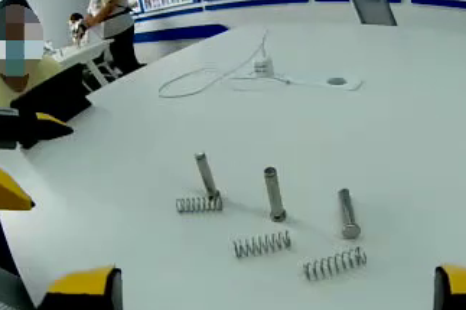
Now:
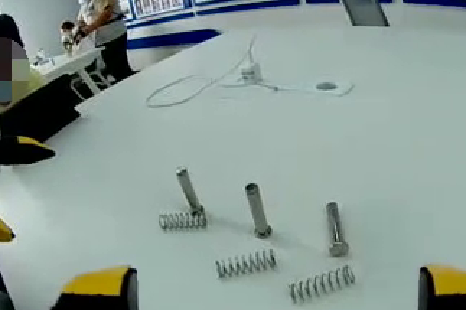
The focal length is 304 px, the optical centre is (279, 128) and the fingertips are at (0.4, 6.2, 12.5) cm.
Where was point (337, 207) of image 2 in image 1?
[349, 194]
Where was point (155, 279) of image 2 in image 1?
[169, 259]
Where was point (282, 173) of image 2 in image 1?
[295, 161]
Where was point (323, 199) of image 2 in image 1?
[335, 186]
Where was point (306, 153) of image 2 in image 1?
[318, 143]
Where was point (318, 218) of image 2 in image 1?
[331, 203]
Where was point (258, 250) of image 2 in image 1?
[274, 231]
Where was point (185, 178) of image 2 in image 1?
[203, 162]
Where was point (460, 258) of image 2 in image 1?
out of view
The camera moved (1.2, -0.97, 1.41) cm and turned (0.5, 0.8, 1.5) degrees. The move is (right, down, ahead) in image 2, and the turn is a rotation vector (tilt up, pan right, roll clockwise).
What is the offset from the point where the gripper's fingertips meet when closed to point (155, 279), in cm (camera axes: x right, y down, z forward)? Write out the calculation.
Same point in image 1: (169, 259)
Lens distortion: too large to triangulate
Depth ≈ 23.9 cm
Right of the camera ≈ -11.5 cm
Down from the camera ≈ 13.9 cm
Offset = (right, down, depth) − fingertips = (-11.5, 13.9, 23.9) − (0.4, 6.2, 12.5) = (-11.9, 7.7, 11.4) cm
Between the fingers? no
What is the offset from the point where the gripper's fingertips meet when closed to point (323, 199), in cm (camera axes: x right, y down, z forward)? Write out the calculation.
Same point in image 1: (335, 186)
Lens distortion: small
With the camera's turn undone = (335, 186) rotated by (-0.5, -0.8, -1.5) degrees = (332, 187)
Shift in y = 187 − 199 = -12 px
Pixels from centre = 187 − 128 = 59 px
Depth = (focal length × move down − pixels from centre × move ahead) / shift = (304 × (-0.97) − 59 × 1.41) / (-12) = (-294.88 − 83.19) / (-12) = -378.07 / (-12) = 31.5 cm
Right of the camera ≈ 4.7 cm
Down from the camera ≈ 7.6 cm
Offset = (right, down, depth) − fingertips = (4.7, 7.6, 31.5) − (0.4, 6.2, 12.5) = (4.3, 1.4, 19.0) cm
Between the fingers? no
